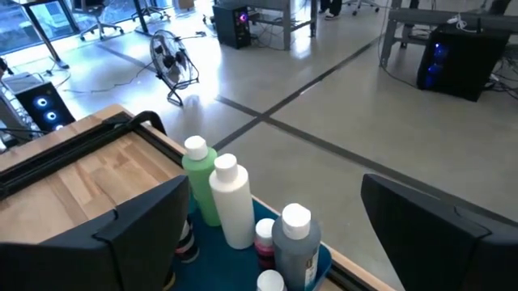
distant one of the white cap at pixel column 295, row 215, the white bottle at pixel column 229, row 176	The white bottle.
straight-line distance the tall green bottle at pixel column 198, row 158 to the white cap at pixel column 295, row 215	6.3 inches.
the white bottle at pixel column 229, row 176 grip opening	1.9 inches.
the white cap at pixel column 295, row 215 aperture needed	1.0 inches.
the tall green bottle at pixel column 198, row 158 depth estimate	13.8 inches.
